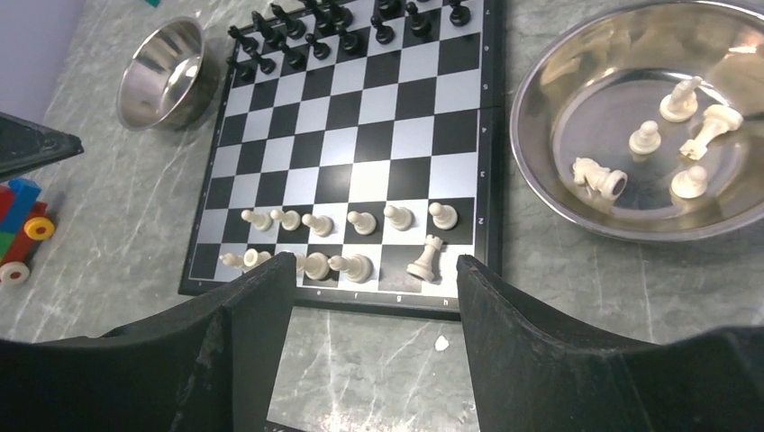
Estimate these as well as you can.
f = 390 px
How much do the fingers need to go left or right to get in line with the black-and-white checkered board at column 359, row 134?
1.9 centimetres to the left
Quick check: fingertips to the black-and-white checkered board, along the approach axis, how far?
around 16.4 centimetres
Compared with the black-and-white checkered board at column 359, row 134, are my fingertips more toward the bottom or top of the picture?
bottom
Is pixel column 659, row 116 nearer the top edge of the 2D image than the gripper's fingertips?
yes
